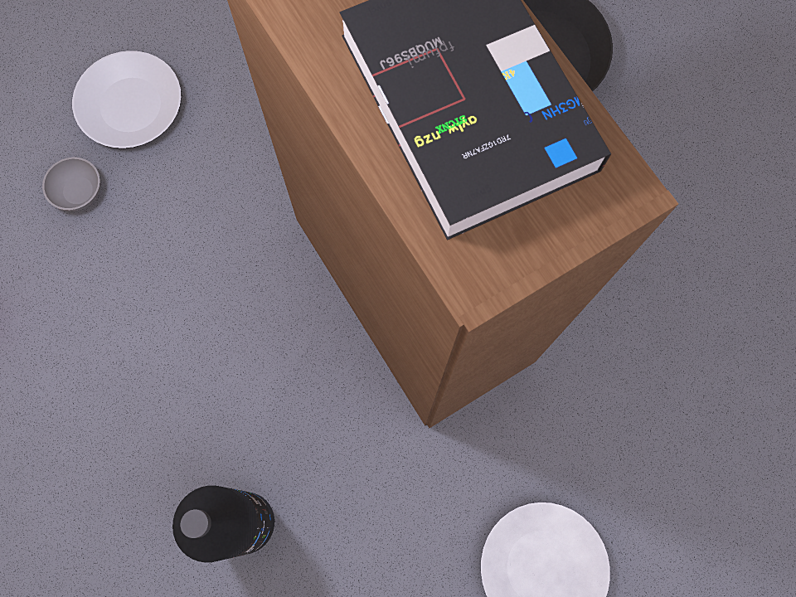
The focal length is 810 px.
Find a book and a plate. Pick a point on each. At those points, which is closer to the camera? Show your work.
Book: at (473, 104), depth: about 60.7 cm
Plate: at (126, 99), depth: about 135.2 cm
Compare the depths: 60.7 < 135.2
Closer: book
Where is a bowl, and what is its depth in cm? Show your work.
Pixel: (71, 184)
Opposite edges: (42, 184), (99, 184)
Span in pixels = 99 - 42 = 57 px
Physical span: about 8.7 cm
Distance = focal length * physical span / span in pixels = 810 * 8.7 / 57 = 123.6 cm
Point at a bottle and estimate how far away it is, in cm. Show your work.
Pixel: (221, 523)
Opposite edges: (215, 485), (231, 557)
Span in pixels = sqrt((231 - 215)^2 + (557 - 485)^2) = 74 px
Physical span: about 8.5 cm
Distance = focal length * physical span / span in pixels = 810 * 8.5 / 74 = 93.0 cm
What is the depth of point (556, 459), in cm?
120.4
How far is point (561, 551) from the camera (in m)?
1.165
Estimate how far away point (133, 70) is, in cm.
136.1
